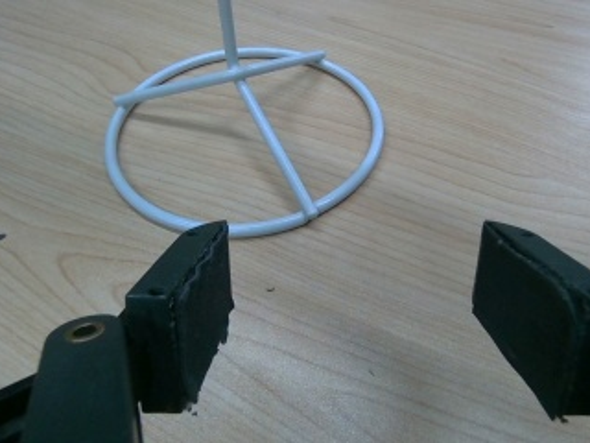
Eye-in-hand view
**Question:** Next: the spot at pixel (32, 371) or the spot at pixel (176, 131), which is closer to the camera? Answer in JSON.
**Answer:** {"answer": "spot at pixel (32, 371)"}

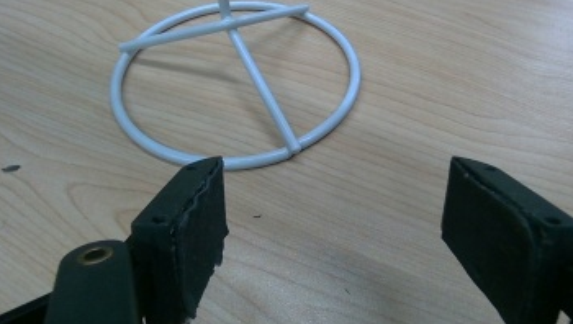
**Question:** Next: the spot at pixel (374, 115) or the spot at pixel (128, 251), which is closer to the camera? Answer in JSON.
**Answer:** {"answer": "spot at pixel (128, 251)"}

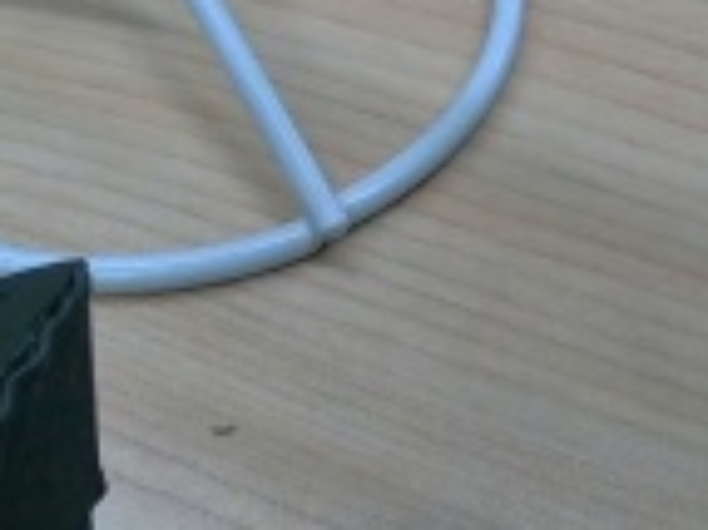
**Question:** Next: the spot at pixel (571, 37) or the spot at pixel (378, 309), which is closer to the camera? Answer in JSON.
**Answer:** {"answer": "spot at pixel (378, 309)"}

